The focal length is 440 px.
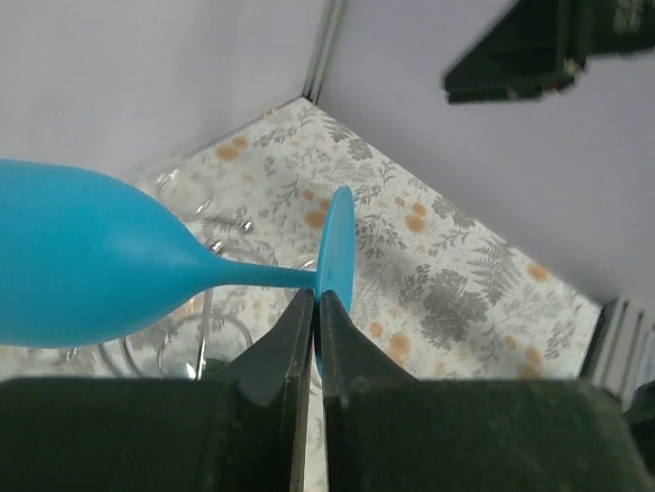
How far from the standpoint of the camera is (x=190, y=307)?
0.579 metres

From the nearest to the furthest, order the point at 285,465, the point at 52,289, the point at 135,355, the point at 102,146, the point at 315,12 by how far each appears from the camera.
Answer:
the point at 285,465
the point at 52,289
the point at 135,355
the point at 102,146
the point at 315,12

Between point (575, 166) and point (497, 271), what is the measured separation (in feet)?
0.709

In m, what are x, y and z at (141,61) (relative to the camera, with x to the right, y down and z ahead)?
(-0.242, -0.240, 0.561)

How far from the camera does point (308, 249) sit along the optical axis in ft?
2.255

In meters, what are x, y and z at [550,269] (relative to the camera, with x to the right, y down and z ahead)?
(0.412, 0.042, 0.804)

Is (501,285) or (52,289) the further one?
(501,285)

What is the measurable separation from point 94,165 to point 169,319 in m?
0.246

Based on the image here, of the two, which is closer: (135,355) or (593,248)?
(135,355)

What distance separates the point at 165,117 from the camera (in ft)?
2.176

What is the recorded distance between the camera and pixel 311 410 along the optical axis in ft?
1.763

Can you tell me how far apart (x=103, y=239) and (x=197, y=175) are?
586 millimetres

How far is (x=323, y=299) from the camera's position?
134 millimetres

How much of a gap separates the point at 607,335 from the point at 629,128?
1.114 ft

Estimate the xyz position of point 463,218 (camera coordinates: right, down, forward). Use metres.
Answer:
(0.258, -0.052, 0.826)

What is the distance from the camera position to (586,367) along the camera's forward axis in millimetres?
689

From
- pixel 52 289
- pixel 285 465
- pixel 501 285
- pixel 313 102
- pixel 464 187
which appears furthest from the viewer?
pixel 313 102

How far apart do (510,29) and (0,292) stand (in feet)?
1.093

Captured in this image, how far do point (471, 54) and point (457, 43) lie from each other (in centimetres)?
47.8

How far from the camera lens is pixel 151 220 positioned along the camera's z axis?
0.175 meters

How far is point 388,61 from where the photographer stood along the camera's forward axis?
823 millimetres

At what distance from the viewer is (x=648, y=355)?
2.408 ft

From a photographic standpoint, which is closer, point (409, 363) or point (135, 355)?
point (135, 355)
